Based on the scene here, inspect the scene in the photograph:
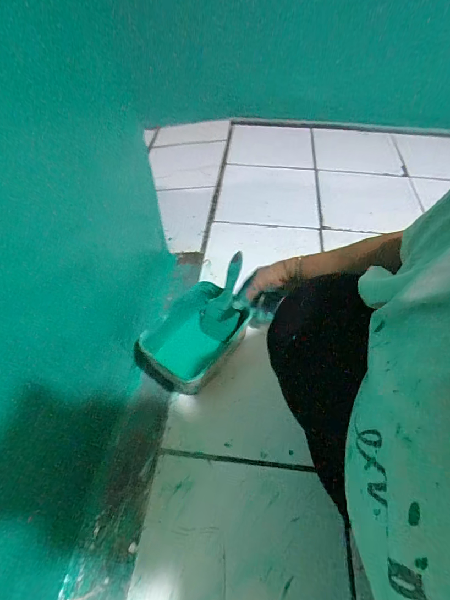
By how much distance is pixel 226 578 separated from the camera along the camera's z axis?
46.1 centimetres

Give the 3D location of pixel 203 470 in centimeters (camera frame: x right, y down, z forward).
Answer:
(-3.5, 28.1, 53.9)

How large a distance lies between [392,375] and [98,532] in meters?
0.49

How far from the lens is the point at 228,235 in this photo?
0.97m

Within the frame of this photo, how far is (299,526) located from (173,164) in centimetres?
110.0

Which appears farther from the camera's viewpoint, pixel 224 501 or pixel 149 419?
pixel 149 419

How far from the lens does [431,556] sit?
0.17 m

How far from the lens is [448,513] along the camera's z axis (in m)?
0.17

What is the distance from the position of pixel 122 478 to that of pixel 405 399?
0.48 metres

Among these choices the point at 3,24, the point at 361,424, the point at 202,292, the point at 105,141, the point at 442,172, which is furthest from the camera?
the point at 442,172

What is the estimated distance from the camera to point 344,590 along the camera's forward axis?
0.45 m

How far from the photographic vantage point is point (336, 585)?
45.6cm

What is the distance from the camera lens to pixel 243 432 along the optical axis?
0.58m

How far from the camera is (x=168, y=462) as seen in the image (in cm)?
54.8

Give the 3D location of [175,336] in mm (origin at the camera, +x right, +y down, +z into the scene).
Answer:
(-103, 77, 683)

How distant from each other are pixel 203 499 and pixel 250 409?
6.40 inches

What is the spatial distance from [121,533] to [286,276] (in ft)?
1.57

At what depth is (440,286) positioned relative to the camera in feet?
0.65

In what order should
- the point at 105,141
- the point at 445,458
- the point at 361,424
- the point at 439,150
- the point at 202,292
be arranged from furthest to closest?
the point at 439,150 → the point at 202,292 → the point at 105,141 → the point at 361,424 → the point at 445,458

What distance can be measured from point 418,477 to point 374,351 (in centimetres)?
9.1

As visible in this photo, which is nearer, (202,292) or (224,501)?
(224,501)

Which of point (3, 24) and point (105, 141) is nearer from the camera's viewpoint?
point (3, 24)

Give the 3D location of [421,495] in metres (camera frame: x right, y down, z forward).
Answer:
(0.106, 0.106, 0.177)
